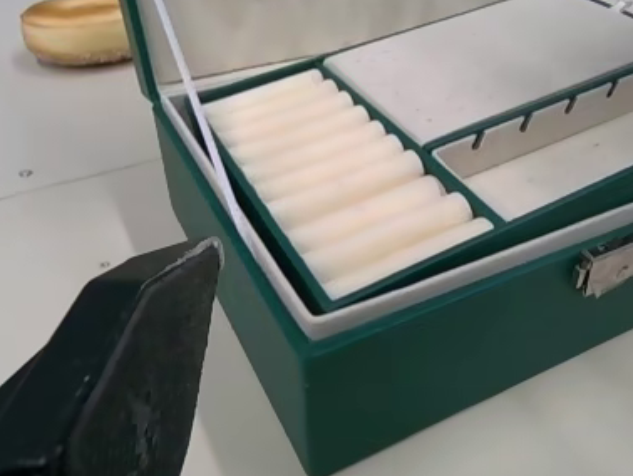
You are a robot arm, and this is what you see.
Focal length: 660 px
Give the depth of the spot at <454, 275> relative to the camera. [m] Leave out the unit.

0.187

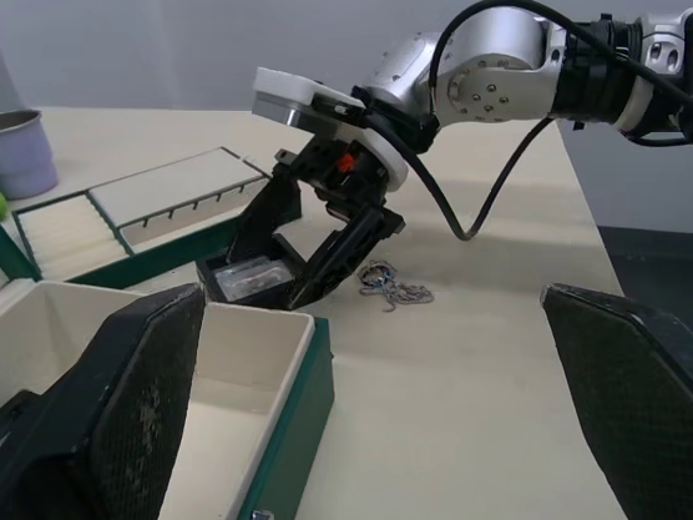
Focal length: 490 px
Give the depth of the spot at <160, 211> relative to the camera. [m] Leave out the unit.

0.449

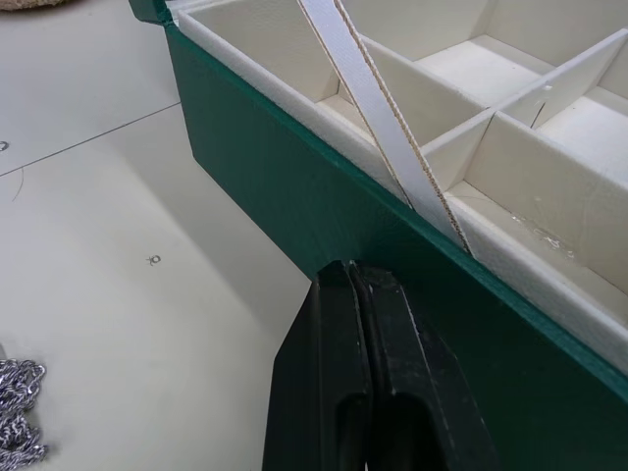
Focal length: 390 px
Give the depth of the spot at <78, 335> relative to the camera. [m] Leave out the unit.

0.123

